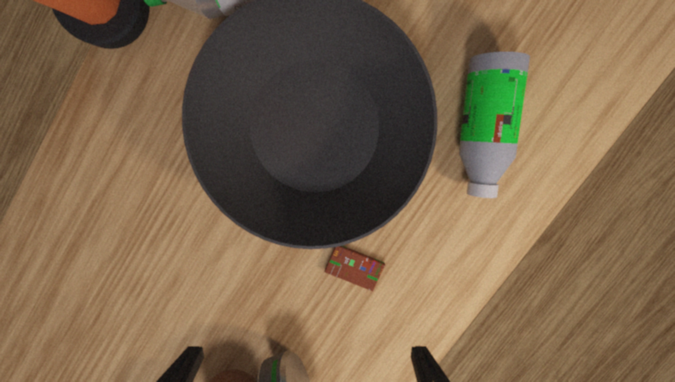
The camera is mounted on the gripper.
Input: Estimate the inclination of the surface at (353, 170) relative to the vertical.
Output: ~90 deg
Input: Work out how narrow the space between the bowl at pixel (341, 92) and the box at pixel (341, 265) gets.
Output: ~5cm
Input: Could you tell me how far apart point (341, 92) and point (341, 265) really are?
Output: ~19cm
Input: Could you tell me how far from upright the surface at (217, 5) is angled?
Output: ~21 deg
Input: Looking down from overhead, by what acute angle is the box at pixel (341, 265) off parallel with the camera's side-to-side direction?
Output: ~23 deg
